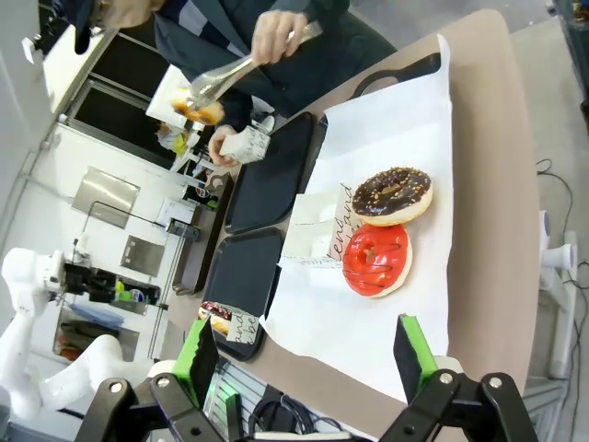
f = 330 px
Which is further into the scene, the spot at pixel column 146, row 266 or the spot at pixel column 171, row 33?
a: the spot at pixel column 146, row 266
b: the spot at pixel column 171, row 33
a

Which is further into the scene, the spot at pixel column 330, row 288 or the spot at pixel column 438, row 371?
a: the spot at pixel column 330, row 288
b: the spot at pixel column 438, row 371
a

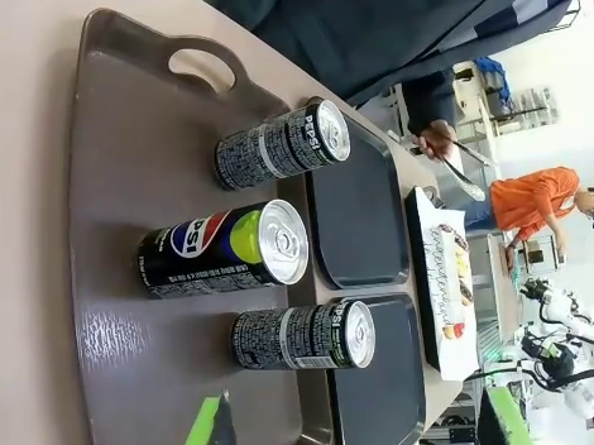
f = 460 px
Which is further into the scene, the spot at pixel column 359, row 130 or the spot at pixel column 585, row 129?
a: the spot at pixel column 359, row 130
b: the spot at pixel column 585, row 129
b

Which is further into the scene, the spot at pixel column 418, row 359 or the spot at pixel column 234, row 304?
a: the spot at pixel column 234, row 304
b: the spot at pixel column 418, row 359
b

